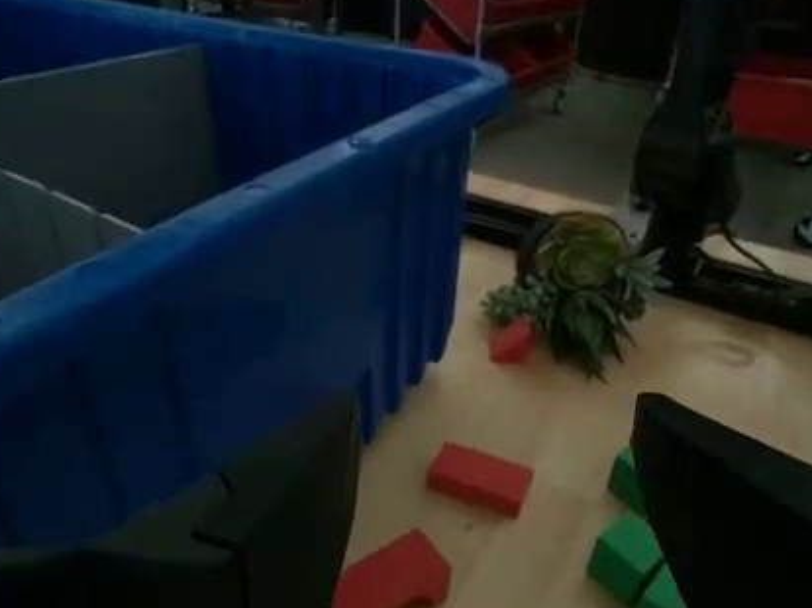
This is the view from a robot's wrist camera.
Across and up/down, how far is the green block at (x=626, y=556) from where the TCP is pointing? 0.084 m right, then 0.177 m down
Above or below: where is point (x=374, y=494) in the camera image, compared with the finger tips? below
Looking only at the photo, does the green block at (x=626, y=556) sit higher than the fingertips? no
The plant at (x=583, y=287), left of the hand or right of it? right
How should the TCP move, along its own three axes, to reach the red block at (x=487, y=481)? 0.014 m right, then 0.172 m down, then 0.231 m forward
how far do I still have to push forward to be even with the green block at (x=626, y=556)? approx. 0.172 m
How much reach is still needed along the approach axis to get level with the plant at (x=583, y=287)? approx. 0.399 m
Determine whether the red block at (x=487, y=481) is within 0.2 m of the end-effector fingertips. no
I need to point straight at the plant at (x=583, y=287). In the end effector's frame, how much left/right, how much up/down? 0.101 m right, then 0.101 m down
